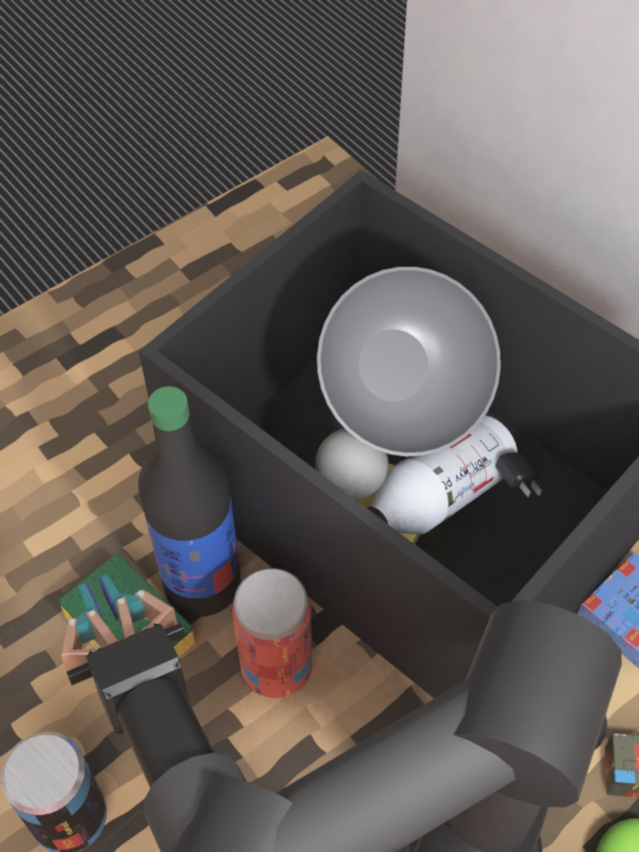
How much distance separates the camera from the charger at (x=517, y=473)?
=> 111.7 centimetres from the camera.
Where along the depth axis is the jar at (x=273, y=632), counting from the camera?
=> Its depth is about 98.5 centimetres.
In this picture, how far from the camera is the can at (x=54, y=792)?
=> 93.0 centimetres, roughly.
Figure out whether the spot at (x=502, y=372) or the spot at (x=448, y=707) is nearer the camera.
=> The spot at (x=448, y=707) is closest.
How far back from the lens is the spot at (x=580, y=278)?
=> Roughly 147.5 centimetres.
Estimate how far from the lens the ball at (x=351, y=464) is.
=> It's 106.5 centimetres away.
